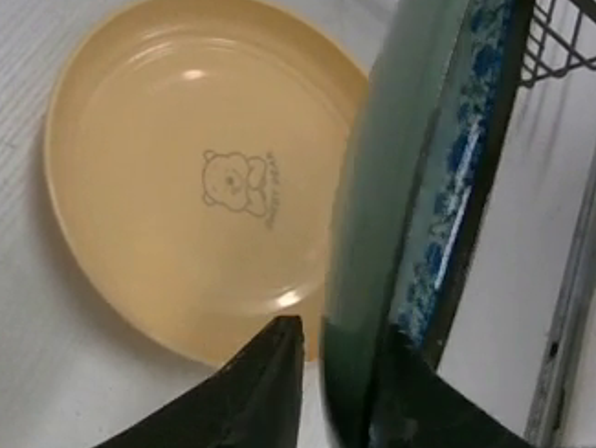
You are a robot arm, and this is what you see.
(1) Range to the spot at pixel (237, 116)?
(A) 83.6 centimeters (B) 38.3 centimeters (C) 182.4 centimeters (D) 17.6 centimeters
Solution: (B)
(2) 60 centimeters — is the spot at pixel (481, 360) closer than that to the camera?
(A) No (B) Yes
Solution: (B)
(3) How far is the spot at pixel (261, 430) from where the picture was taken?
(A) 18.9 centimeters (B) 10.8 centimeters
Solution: (B)
